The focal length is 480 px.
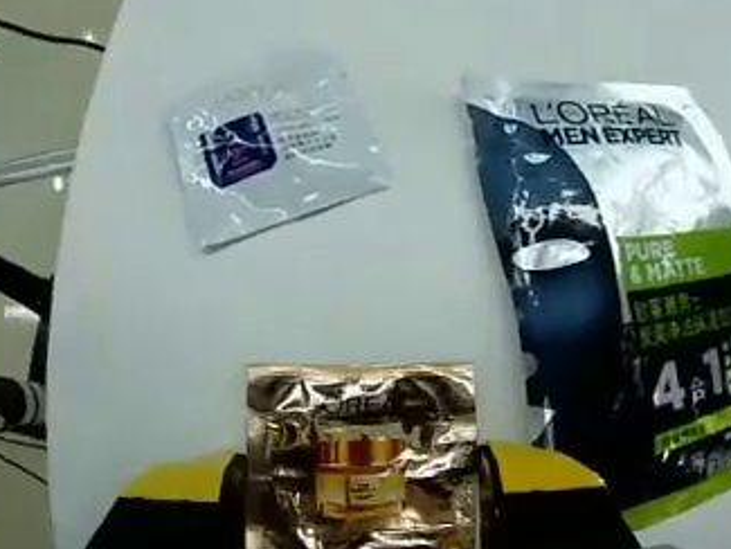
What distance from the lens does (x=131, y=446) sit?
121 millimetres

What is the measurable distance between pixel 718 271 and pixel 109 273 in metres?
0.21

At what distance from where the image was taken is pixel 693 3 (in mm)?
178

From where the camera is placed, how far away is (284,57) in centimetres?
15.7

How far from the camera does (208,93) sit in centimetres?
15.2

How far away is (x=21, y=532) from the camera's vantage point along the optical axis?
0.69 meters

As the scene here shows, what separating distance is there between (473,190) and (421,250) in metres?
0.03

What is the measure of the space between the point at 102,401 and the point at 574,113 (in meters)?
0.18

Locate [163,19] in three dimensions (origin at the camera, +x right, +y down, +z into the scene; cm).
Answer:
(-8.4, -10.4, 16.2)

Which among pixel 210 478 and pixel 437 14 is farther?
pixel 437 14

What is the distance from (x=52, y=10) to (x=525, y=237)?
1.65 meters

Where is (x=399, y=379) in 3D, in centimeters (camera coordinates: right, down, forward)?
(0.9, 2.9, 12.8)

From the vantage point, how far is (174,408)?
0.408ft

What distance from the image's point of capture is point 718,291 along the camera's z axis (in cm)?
13.5

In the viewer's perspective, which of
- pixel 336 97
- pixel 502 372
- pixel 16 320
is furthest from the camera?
pixel 16 320

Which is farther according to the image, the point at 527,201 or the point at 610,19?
the point at 610,19

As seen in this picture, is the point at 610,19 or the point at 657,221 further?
the point at 610,19

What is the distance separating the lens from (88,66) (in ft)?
3.42

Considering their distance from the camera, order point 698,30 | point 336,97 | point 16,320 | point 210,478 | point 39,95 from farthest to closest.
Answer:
point 39,95 > point 16,320 > point 698,30 > point 336,97 > point 210,478

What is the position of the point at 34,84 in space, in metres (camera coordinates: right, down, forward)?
(-0.941, -0.521, 1.027)

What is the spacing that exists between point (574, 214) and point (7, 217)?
1.23 metres

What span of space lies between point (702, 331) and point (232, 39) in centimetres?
20.0

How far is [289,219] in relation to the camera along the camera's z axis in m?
0.14
